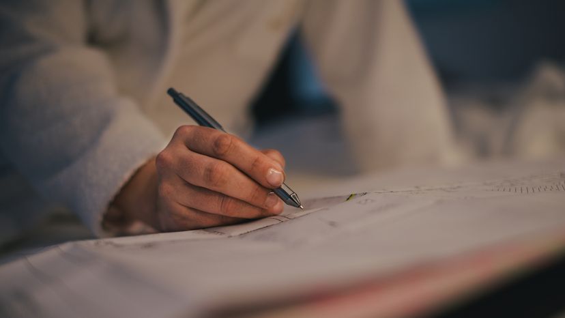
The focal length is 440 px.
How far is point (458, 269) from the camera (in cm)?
16.4
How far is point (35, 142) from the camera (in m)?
0.342
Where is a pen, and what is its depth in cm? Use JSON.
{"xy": [214, 124], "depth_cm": 30.5}
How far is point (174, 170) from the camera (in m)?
0.274
